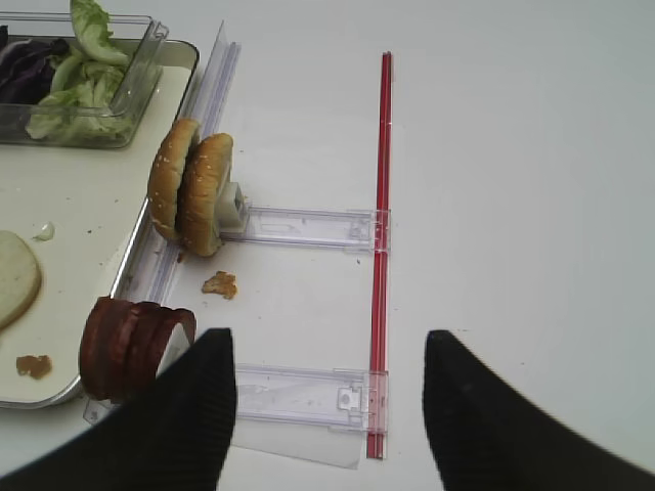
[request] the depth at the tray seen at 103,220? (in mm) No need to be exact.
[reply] The photo places the tray seen at 103,220 at a depth of 407mm.
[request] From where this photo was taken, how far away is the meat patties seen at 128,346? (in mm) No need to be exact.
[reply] The meat patties seen at 128,346 appear at a camera distance of 287mm.
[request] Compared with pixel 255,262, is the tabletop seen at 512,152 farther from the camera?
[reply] Yep
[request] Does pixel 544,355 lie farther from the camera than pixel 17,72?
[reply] Nope
